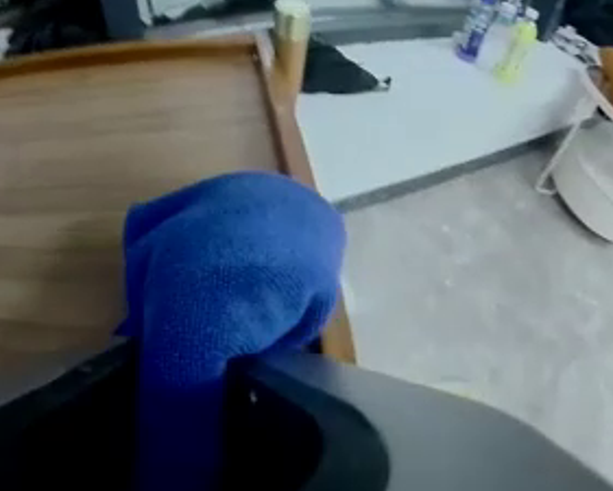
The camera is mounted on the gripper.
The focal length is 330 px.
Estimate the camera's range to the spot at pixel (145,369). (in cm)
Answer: It's about 8 centimeters away.
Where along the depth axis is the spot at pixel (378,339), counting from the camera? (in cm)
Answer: It's 89 centimeters away.
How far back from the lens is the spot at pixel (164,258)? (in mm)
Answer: 90 millimeters or so.
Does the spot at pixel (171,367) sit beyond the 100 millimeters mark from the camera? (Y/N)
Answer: N
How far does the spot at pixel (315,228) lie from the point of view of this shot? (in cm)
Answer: 11 centimeters from the camera.
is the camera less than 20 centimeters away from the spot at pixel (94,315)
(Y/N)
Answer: Y
